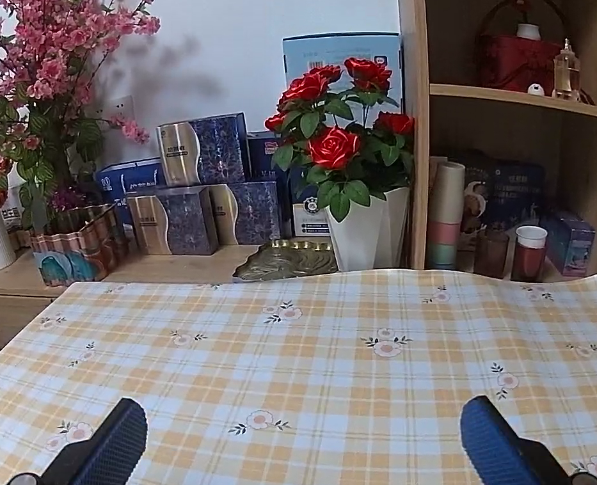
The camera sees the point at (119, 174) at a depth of 41 in.
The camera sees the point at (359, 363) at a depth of 20 in.
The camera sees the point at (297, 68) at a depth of 34 in.
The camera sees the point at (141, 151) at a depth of 44 in.
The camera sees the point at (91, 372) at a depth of 20 in.
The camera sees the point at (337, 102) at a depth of 23 in.
